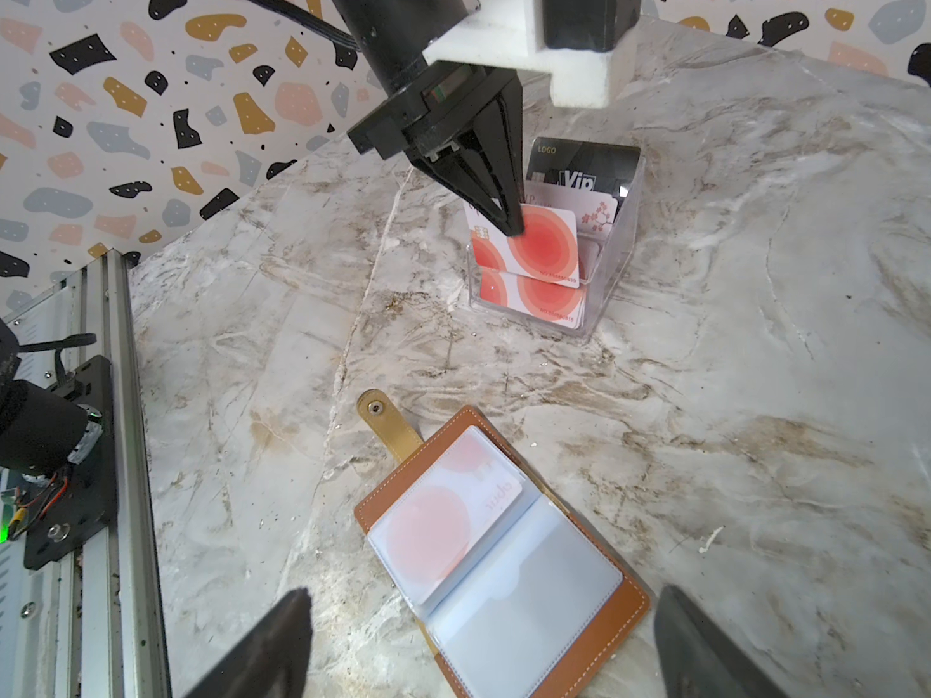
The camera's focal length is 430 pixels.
Input: Does the card at [536, 253] lie on the left-hand or right-hand side of the gripper?
Output: Right
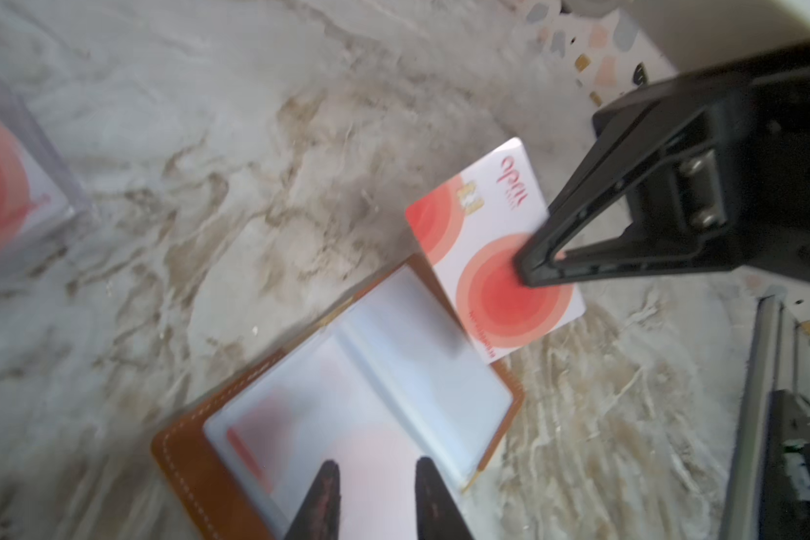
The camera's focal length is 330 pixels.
Input: Does the card at [475, 220] lie on the left-hand or right-hand side of the gripper?
Output: Right
